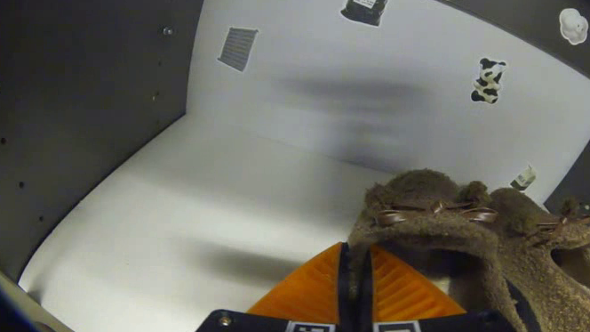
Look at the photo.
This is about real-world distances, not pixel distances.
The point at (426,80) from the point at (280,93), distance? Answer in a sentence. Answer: The estimated distance from the point at (280,93) to the point at (426,80) is 5.4 in.
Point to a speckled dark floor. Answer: I don't see any speckled dark floor in this image.
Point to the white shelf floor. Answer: (187,214)
